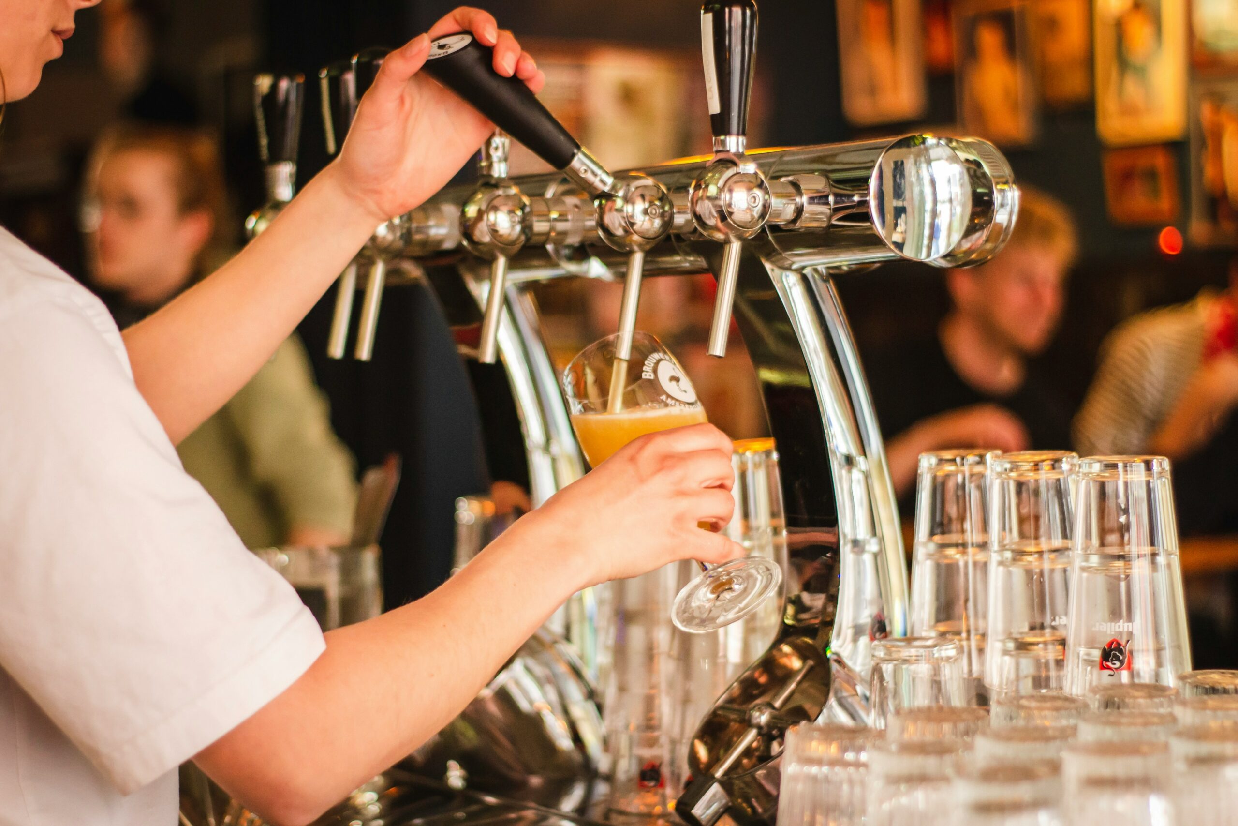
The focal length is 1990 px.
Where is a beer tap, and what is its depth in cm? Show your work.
Pixel: (547, 139)
Opposite edges: (441, 37), (634, 327)
Size in the image = √((634 − 441)² + (327 − 37)²) = 348 px
Real size ≈ 20.3 cm
Depth = focal length × real size / size in the image = 1990 × 20.3 / 348 = 116.1 cm
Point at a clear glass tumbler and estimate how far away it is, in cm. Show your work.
Pixel: (952, 555)
Opposite edges: (950, 451), (969, 691)
Size in the image = √((969 − 950)² + (691 − 451)²) = 241 px
Real size ≈ 13.9 cm
Depth = focal length × real size / size in the image = 1990 × 13.9 / 241 = 114.8 cm
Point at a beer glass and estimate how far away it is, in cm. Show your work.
Pixel: (645, 411)
Opposite edges: (598, 342), (739, 617)
Size in the image = √((739 − 598)² + (617 − 342)²) = 309 px
Real size ≈ 17.9 cm
Depth = focal length × real size / size in the image = 1990 × 17.9 / 309 = 115.3 cm
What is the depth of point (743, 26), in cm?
109.8
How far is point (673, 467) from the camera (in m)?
1.08
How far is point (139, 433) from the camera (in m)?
0.96
